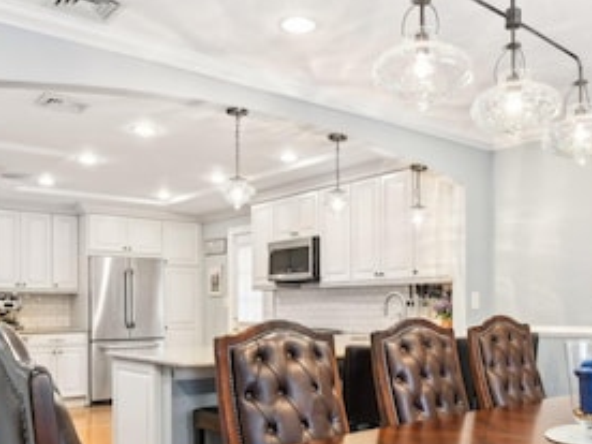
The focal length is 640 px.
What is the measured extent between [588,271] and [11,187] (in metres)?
5.47

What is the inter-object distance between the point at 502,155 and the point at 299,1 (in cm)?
257

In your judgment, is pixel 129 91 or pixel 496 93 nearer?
pixel 496 93

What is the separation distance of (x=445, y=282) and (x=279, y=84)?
6.71 ft

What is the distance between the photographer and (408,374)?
2231 millimetres

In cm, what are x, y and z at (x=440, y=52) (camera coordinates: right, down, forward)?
(43, -49, 194)

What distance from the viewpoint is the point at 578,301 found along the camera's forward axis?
13.7 ft

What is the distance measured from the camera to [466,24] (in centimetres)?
296

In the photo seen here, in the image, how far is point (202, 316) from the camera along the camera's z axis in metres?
8.31

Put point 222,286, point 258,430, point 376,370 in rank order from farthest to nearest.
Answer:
point 222,286
point 376,370
point 258,430

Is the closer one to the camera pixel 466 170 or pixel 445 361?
pixel 445 361

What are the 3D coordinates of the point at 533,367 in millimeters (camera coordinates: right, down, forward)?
(1064, 655, 2728)

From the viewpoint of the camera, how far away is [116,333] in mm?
7438

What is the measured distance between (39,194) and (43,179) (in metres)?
0.74

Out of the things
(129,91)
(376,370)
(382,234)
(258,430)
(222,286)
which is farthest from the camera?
(222,286)

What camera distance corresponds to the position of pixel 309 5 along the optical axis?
2.84 meters

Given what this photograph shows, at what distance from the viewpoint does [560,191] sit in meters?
4.37

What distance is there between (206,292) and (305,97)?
4943 millimetres

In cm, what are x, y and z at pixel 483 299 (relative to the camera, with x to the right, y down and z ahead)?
(141, 58, 463)

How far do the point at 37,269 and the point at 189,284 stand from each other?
1786mm

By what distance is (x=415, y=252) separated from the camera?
16.3ft

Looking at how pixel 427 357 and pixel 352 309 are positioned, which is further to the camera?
pixel 352 309

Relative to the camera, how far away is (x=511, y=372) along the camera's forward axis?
2613 mm
